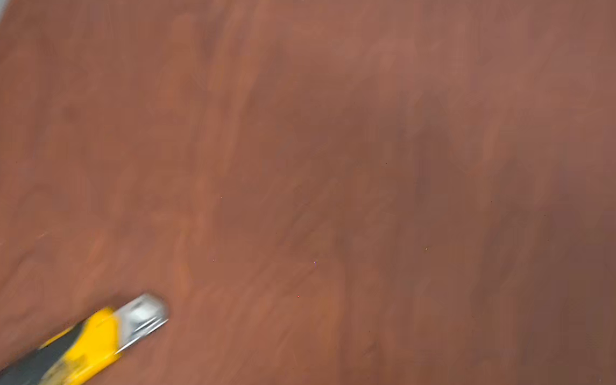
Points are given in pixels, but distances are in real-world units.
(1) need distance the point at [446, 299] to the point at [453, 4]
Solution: 0.181 m
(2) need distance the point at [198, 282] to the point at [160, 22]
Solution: 0.171 m
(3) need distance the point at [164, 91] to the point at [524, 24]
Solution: 0.237 m
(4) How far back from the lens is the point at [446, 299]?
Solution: 0.208 m
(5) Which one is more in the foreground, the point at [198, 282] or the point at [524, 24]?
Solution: the point at [198, 282]
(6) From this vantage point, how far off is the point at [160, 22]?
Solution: 0.262 m
